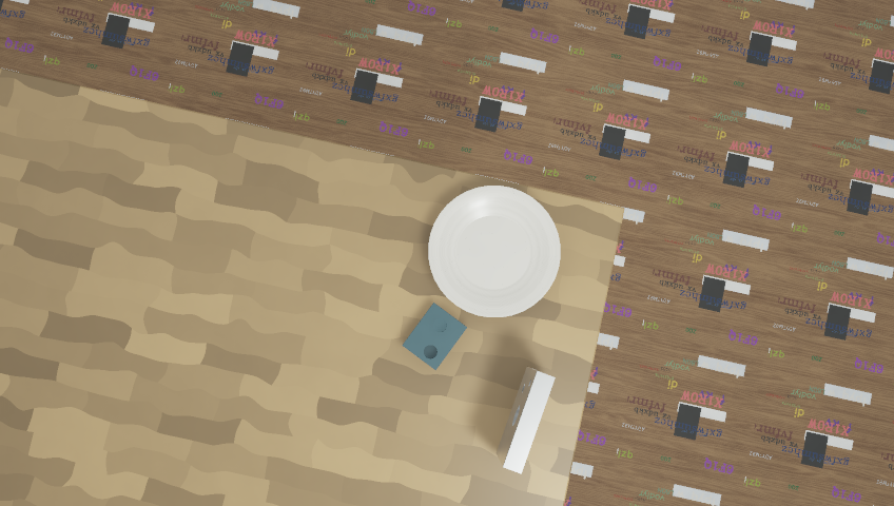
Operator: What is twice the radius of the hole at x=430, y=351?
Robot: 18 millimeters
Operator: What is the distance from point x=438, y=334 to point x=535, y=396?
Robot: 163 millimeters
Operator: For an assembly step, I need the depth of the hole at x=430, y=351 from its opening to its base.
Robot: 8 millimeters
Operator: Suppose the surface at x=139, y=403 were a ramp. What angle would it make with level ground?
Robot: 0°
